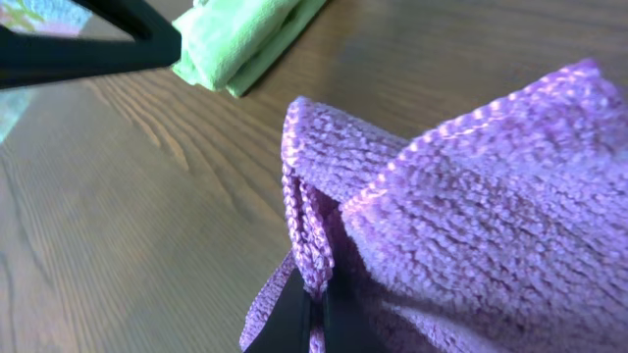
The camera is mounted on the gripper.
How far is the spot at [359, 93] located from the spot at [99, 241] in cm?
28.6
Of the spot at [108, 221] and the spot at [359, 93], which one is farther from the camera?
spot at [108, 221]
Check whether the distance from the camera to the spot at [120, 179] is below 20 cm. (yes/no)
No.
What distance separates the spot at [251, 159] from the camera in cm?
24.9
